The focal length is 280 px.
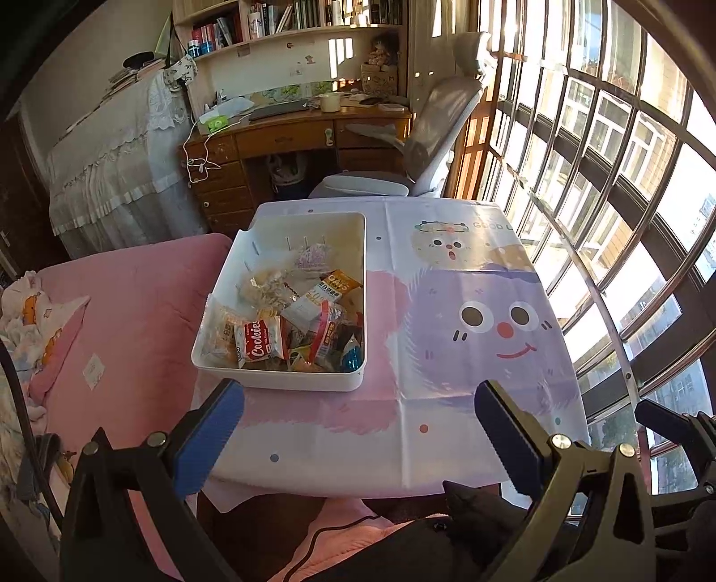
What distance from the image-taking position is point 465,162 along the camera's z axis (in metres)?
0.92

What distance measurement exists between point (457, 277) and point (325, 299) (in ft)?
0.88

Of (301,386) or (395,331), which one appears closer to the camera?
(301,386)

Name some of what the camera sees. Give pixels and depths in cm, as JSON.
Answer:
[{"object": "wooden desk", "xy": [278, 139], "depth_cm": 110.2}, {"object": "grey office chair", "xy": [425, 143], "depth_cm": 87.6}, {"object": "pink bed", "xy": [134, 305], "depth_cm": 67.7}, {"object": "white plastic bin", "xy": [281, 382], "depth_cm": 34.9}, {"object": "cartoon tablecloth", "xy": [470, 313], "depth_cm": 46.3}]

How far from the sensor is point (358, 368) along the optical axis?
1.044 ft

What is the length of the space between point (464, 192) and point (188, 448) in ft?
3.96

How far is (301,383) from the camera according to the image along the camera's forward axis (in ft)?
1.16

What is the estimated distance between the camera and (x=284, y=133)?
1082 mm

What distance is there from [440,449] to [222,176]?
1.51 m

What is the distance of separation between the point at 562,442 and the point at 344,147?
1.34 metres

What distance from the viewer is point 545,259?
0.62m

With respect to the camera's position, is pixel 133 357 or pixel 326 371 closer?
pixel 326 371

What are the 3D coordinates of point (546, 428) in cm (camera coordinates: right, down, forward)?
(29.9, 19.6, 32.7)

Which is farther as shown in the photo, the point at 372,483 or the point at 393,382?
the point at 393,382

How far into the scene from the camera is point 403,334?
0.45 meters

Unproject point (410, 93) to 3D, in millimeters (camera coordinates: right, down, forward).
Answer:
(251, -979, 994)

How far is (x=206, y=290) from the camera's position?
0.76 meters

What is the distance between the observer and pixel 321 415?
37.2 centimetres
